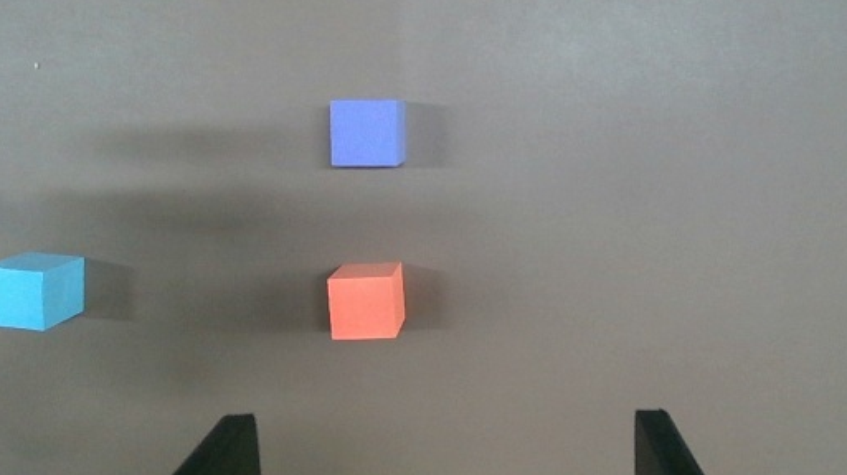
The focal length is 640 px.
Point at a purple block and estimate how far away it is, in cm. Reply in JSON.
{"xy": [369, 134], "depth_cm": 58.3}
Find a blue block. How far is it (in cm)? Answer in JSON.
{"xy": [33, 289], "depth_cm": 61.0}
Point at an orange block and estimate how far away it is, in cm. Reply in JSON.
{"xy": [365, 299], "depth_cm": 60.5}
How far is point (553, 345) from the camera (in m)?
0.667
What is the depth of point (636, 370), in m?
0.668
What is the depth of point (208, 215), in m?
0.658
